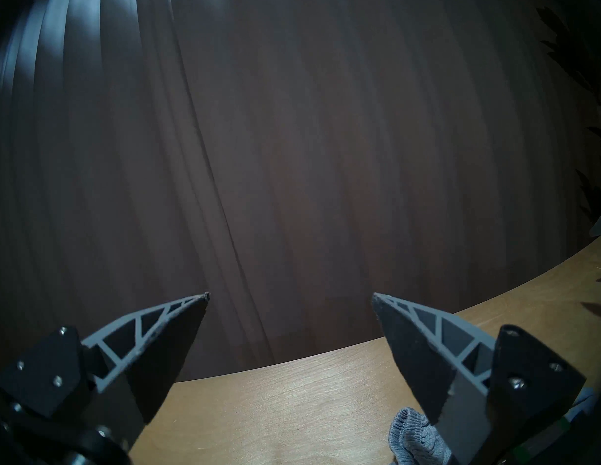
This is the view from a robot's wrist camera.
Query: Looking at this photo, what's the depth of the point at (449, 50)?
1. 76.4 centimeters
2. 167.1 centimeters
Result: 1.
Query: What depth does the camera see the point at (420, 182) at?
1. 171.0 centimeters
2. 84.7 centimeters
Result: 2.
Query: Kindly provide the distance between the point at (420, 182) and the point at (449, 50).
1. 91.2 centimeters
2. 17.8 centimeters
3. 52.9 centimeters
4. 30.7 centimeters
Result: 3.
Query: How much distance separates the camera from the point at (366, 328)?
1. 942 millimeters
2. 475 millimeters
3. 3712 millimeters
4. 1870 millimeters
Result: 1.
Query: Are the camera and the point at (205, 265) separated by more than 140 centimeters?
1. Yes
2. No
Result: 2.
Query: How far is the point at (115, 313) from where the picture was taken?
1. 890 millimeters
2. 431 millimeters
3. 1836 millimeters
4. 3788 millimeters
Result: 1.
